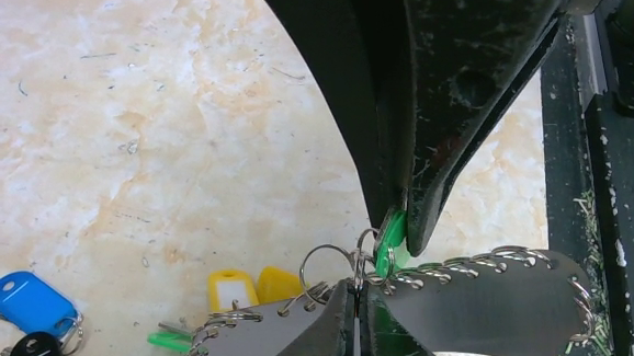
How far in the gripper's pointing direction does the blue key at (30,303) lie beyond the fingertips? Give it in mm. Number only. 26
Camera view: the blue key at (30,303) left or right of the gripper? left
